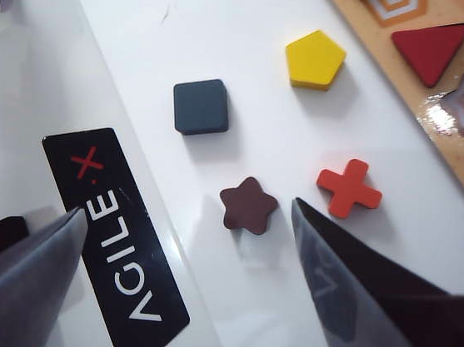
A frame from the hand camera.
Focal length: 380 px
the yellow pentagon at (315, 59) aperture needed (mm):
33
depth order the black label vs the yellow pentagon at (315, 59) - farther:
black label
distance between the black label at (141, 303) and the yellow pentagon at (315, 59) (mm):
209
